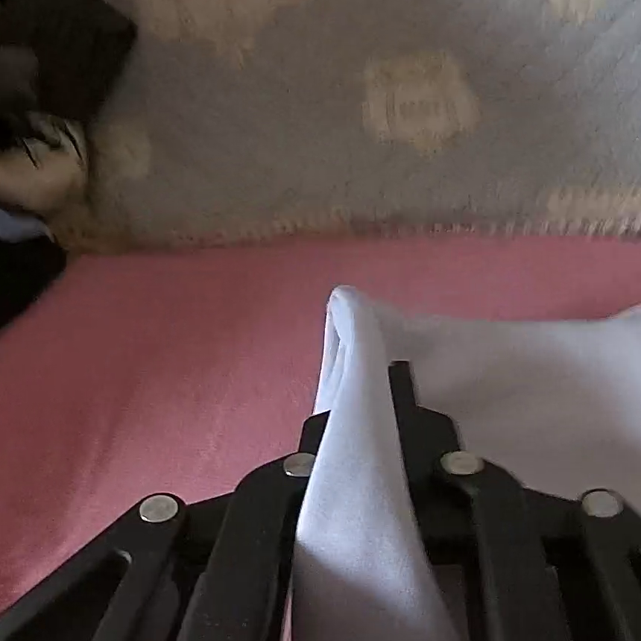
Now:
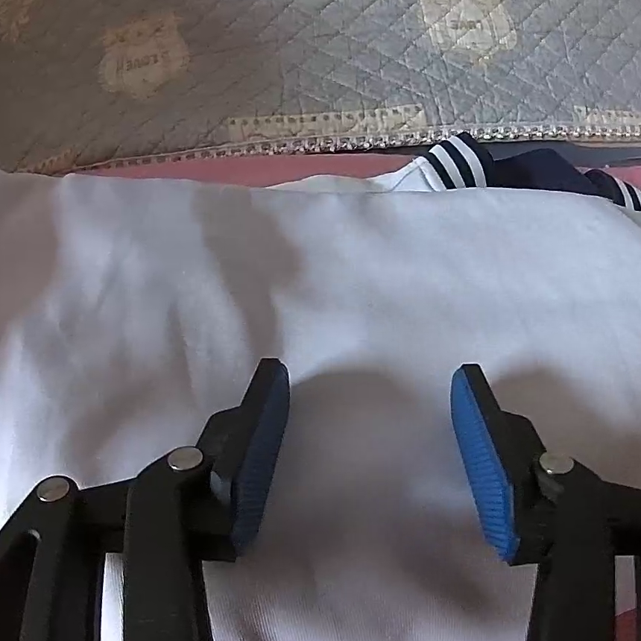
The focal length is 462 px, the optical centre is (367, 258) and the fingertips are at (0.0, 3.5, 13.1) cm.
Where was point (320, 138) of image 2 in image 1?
[640, 216]
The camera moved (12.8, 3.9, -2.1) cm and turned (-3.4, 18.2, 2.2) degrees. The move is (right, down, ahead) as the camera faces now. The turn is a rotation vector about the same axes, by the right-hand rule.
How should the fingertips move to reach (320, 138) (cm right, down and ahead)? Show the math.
Match in image 1: (640, 216)
Lens distortion: too large to triangulate
Depth by eye ≈ 34.5 cm
Right of the camera ≈ -3.6 cm
Down from the camera ≈ -9.2 cm
From the fingertips = (right, down, depth) - fingertips = (-3.6, -9.2, 34.5) - (0.0, 3.5, 13.1) = (-3.6, -12.7, 21.4) cm
Between the fingers? no
